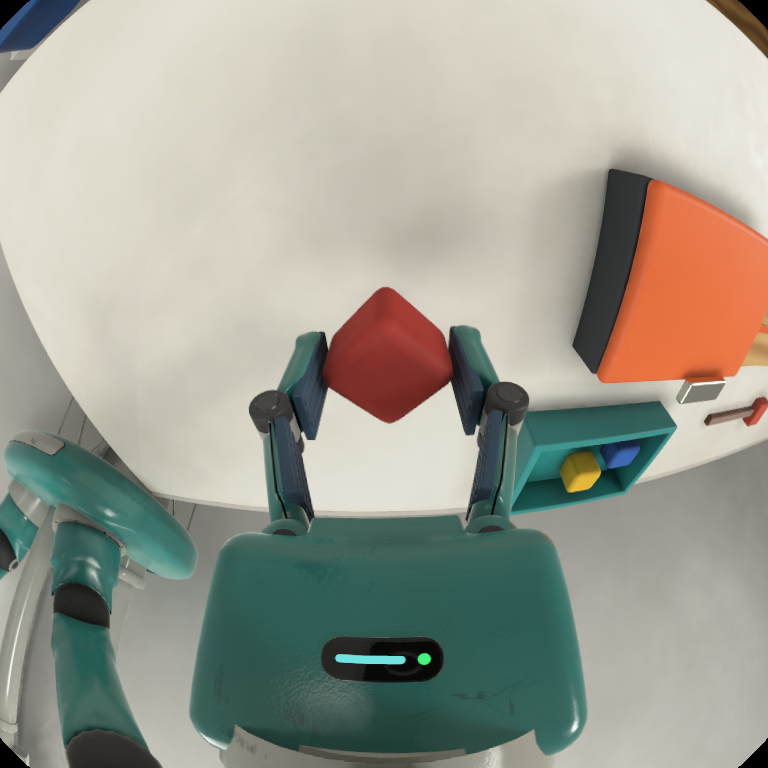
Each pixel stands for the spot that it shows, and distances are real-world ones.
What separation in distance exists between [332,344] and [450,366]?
0.163 feet

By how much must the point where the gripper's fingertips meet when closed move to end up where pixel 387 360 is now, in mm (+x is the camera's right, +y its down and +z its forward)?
(-1, 0, -25)

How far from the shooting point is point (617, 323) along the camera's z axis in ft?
0.549

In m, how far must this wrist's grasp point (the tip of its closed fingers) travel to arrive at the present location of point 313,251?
0.108

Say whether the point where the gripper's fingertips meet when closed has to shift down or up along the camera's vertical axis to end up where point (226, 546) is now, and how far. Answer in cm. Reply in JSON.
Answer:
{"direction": "down", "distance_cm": 4.1}

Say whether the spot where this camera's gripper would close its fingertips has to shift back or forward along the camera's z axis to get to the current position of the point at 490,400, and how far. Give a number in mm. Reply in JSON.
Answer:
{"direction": "back", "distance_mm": 38}

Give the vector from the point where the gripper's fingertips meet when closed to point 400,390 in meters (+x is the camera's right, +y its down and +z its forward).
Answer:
(0.004, 0.010, -0.016)

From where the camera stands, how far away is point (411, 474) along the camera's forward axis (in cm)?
35.2

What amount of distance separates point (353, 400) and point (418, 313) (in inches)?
1.76

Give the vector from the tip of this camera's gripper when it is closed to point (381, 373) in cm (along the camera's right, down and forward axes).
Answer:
(-0.3, 0.4, -2.2)

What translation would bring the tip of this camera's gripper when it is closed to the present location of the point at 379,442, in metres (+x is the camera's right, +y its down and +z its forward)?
(-0.006, 0.067, 0.178)

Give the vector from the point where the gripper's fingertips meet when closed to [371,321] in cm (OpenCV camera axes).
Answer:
(-0.6, -1.4, -2.9)

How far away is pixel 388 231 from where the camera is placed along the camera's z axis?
7.20 inches

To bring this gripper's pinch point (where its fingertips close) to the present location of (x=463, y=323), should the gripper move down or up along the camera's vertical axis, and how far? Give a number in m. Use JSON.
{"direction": "up", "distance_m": 0.037}

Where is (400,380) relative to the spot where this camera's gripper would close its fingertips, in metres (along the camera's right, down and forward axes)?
(0.004, 0.007, -0.020)

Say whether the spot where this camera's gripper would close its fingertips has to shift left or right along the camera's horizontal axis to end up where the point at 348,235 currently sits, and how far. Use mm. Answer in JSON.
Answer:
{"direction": "left", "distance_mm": 25}

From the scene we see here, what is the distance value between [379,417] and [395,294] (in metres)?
0.051

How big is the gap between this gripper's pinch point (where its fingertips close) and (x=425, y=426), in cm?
17.4

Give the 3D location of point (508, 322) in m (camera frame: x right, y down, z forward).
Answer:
(0.095, -0.047, 0.224)

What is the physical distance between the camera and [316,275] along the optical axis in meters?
0.203
